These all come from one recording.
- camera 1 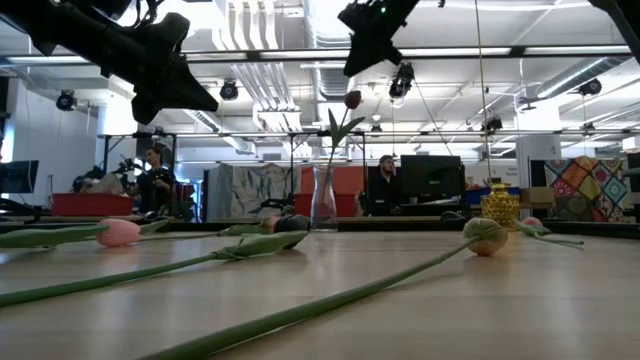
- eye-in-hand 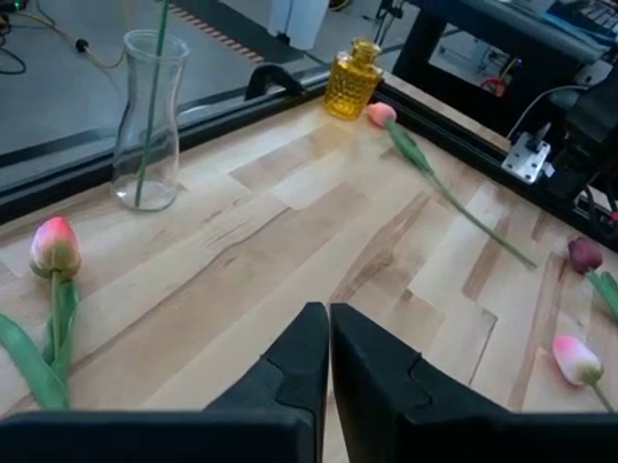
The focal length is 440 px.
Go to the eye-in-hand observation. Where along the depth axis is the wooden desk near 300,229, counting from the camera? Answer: 43.3 centimeters
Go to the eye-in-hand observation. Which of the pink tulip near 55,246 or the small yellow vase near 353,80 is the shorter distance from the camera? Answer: the pink tulip
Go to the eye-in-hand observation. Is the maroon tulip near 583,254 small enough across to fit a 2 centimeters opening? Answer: no
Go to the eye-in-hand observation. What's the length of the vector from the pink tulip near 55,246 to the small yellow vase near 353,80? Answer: 45.7 centimeters
